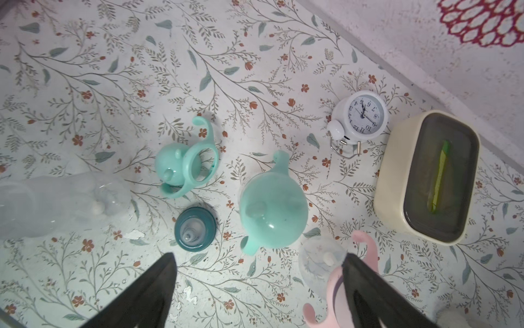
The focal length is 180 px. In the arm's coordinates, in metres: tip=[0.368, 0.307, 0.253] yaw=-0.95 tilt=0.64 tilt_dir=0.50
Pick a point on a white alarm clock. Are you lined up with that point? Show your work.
White alarm clock: at (359, 115)
Going straight down, the gripper lands at: (253, 235)
Error right in the picture ≈ 0.195 m
Error up in the picture ≈ 0.166 m
Picture right, in the arm's axes = (cos(yaw), sin(yaw)) = (cos(-0.95), sin(-0.95)) = (0.582, -0.813)
Picture up, in the arm's axes = (-sin(yaw), cos(yaw)) = (0.813, 0.582)
Move = error right × picture right + error up × picture up = 0.195 × (0.582, -0.813) + 0.166 × (0.813, 0.582) = (0.248, -0.062) m
New position = tip + move = (0.368, 0.307) + (0.248, -0.062) = (0.616, 0.245) m
Distance to move = √(0.248² + (-0.062)²) = 0.256 m
Lined up (within 0.02 m)? 0.256 ≥ 0.02, so no
